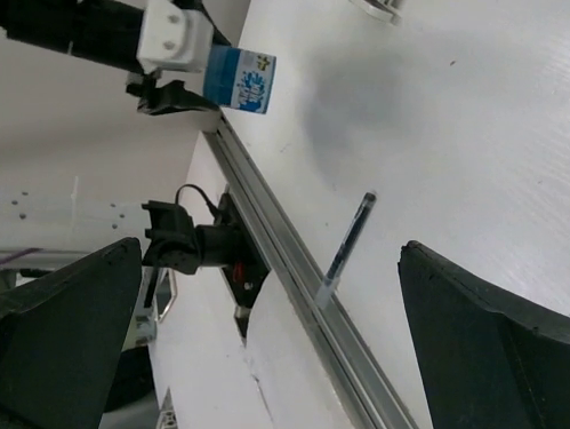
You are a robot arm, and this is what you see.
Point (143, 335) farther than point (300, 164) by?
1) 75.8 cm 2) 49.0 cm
2)
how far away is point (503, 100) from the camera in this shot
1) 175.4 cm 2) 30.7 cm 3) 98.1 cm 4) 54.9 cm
2)
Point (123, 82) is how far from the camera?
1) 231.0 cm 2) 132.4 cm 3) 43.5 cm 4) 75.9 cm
4)
